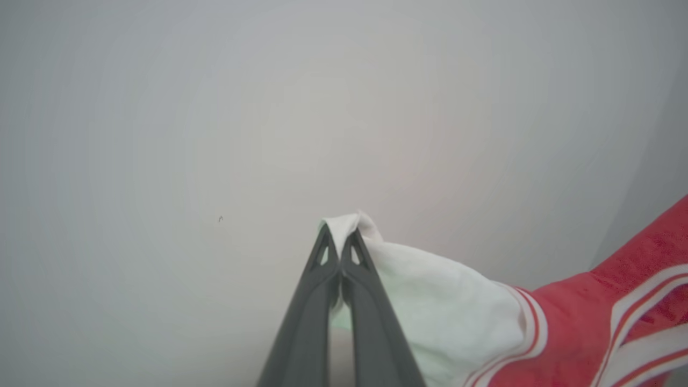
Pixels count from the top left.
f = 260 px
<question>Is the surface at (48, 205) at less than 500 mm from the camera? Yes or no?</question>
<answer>yes</answer>
